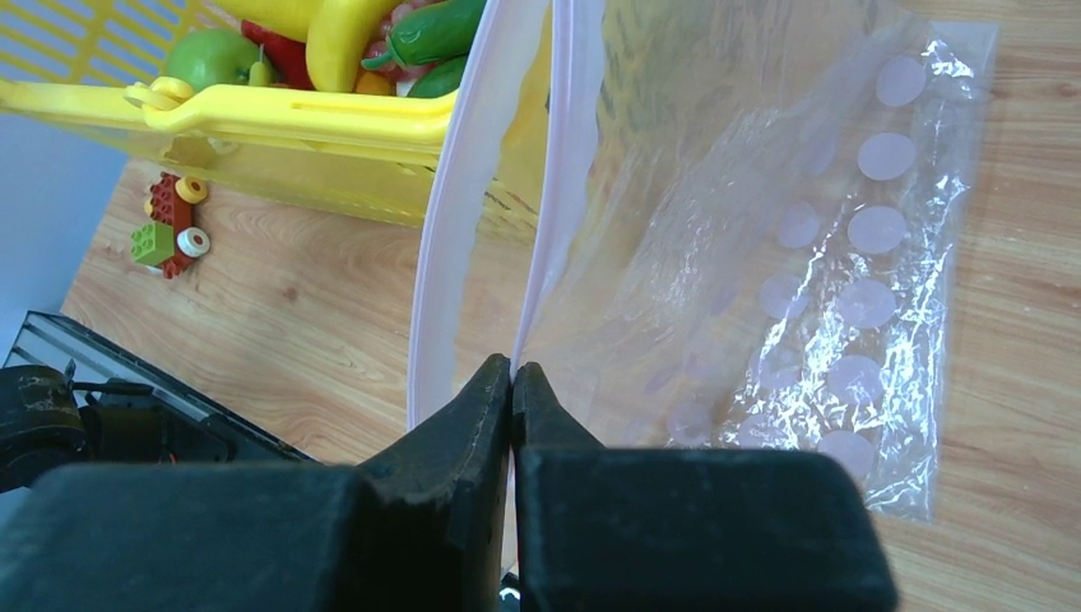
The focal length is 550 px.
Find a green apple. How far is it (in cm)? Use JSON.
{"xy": [212, 58], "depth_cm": 41.4}
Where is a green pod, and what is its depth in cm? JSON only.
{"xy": [434, 35], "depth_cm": 28.4}
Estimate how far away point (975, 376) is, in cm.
28.1
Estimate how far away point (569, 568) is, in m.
0.030
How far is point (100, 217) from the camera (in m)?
0.679
